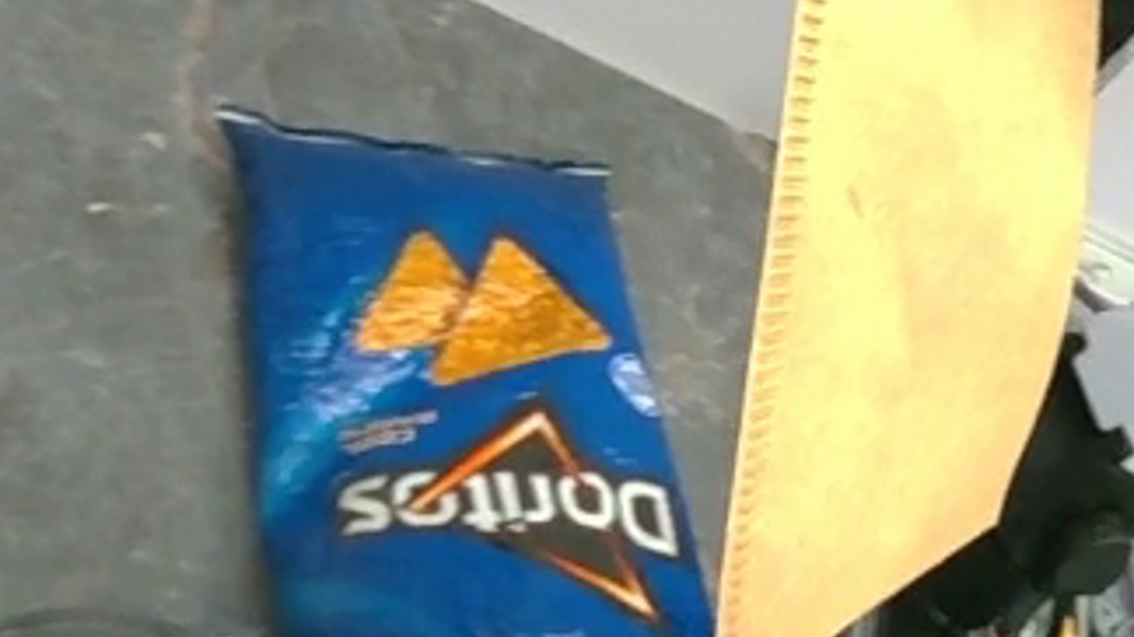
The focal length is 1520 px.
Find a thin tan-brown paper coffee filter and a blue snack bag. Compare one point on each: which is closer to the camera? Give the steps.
Thin tan-brown paper coffee filter: pixel (929, 204), depth ~ 17.8 cm
Blue snack bag: pixel (463, 474), depth ~ 56.7 cm
Depths: 17.8 < 56.7
Closer to the camera: thin tan-brown paper coffee filter
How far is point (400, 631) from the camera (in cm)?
51.8
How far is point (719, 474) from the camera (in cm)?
68.2
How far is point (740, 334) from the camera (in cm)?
73.8
